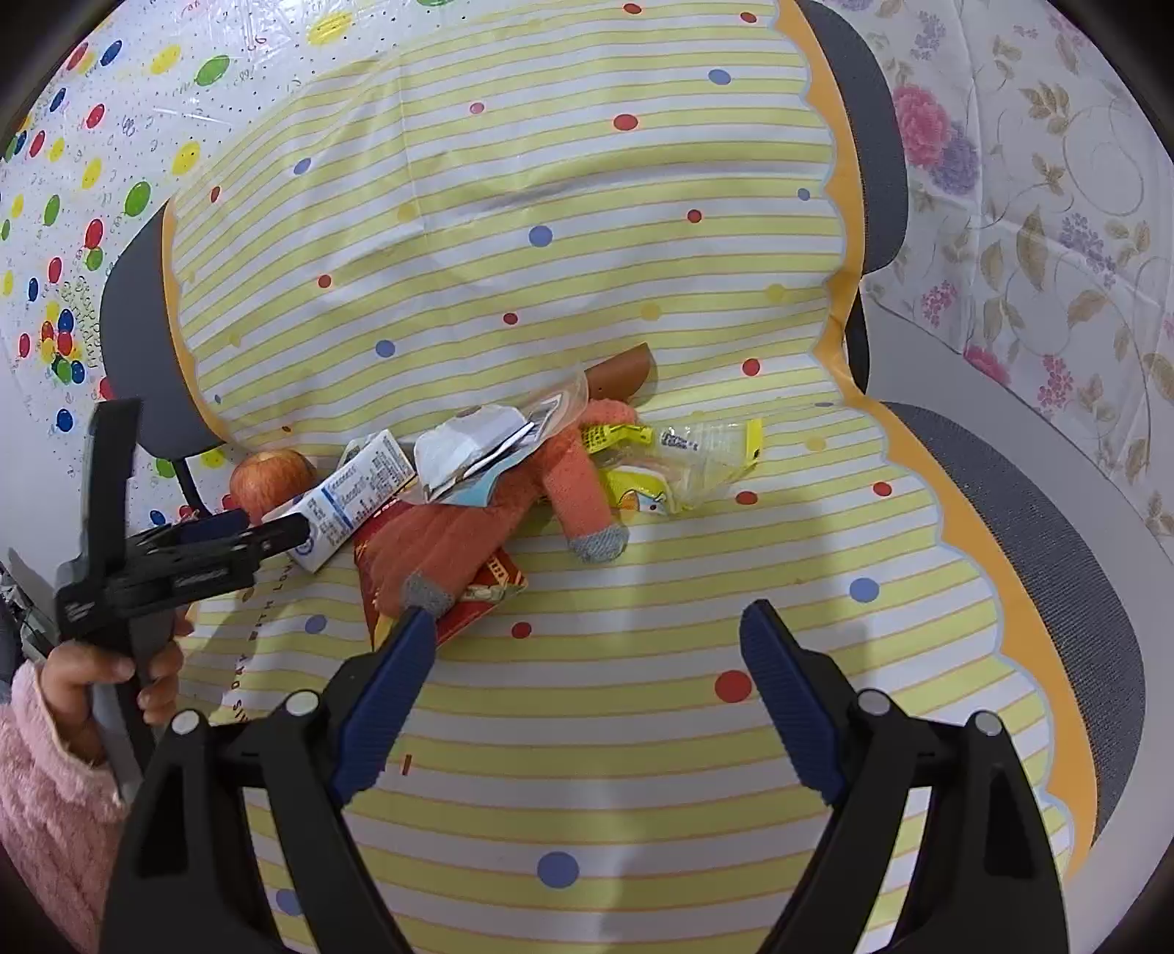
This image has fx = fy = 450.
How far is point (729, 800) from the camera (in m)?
0.129
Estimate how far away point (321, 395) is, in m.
0.308
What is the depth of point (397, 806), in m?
0.140
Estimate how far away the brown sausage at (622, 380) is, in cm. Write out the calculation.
Actual size ≈ 3.2 cm
Edges: (612, 356), (630, 397)
Apparent size = √((630 - 612)² + (397 - 356)²) = 45 px
Depth = focal length · actual size / apparent size = 450 · 3.2 / 45 = 32.0 cm
